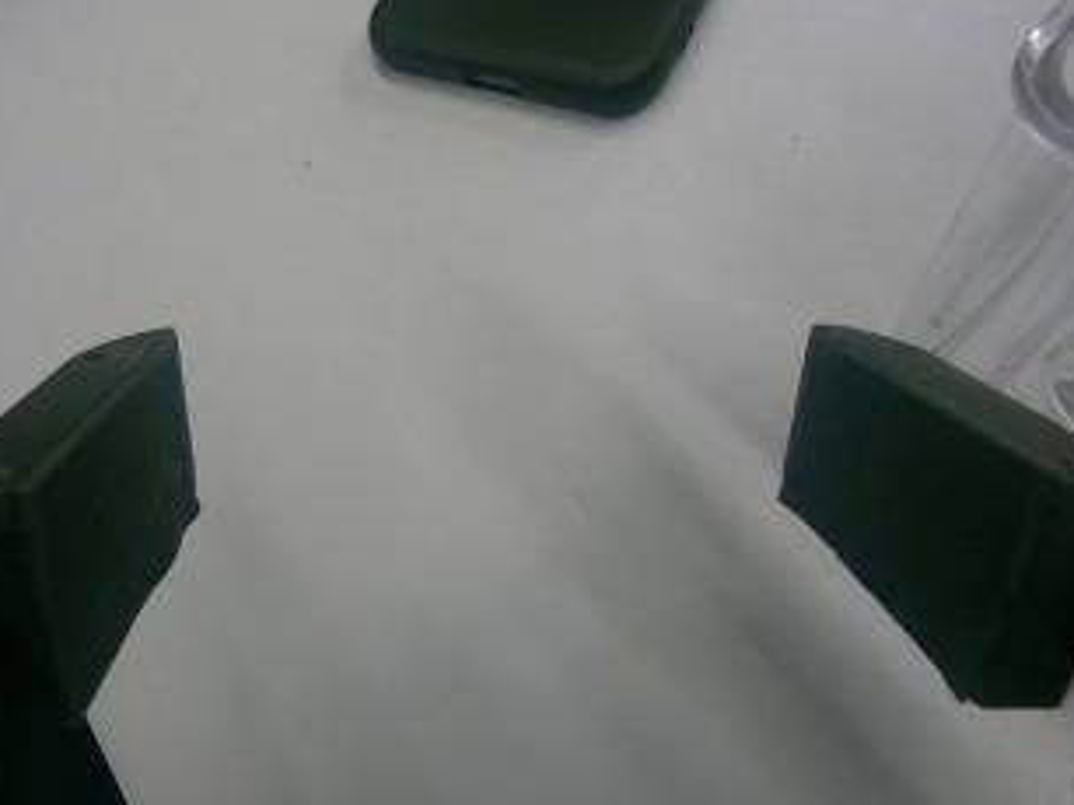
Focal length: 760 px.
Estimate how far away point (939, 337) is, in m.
0.133
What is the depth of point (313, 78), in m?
0.203
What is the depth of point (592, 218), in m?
0.162
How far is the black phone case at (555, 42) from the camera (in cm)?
18.3
